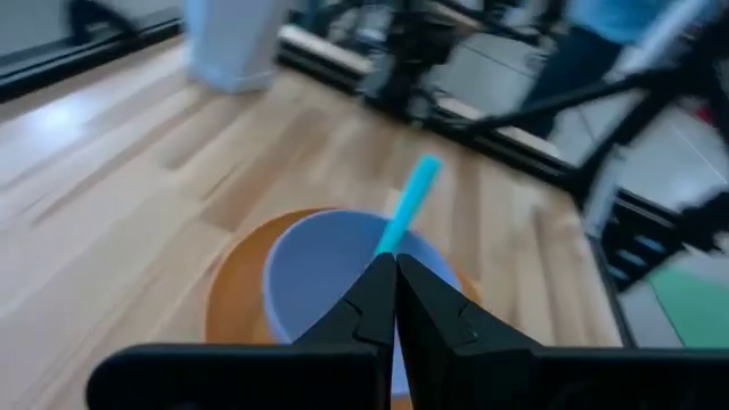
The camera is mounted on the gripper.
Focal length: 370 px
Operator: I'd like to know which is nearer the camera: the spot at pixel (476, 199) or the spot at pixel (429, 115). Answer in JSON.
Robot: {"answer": "spot at pixel (476, 199)"}
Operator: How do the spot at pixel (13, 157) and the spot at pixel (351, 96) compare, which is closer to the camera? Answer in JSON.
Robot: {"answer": "spot at pixel (13, 157)"}
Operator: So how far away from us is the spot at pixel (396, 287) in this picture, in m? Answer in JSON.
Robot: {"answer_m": 0.085}
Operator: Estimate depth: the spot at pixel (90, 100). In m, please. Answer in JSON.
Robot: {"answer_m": 0.427}
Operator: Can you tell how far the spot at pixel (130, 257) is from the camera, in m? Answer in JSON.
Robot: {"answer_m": 0.309}
